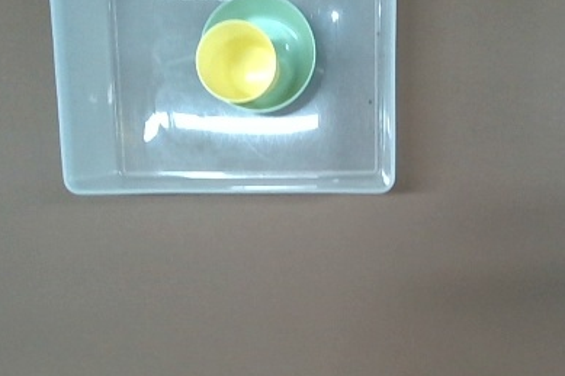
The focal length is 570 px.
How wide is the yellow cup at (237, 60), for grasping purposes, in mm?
About 76 mm
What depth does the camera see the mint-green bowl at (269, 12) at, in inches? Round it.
About 24 in
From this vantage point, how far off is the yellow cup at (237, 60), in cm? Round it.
About 55 cm
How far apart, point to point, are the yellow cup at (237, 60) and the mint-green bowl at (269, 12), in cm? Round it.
About 9 cm
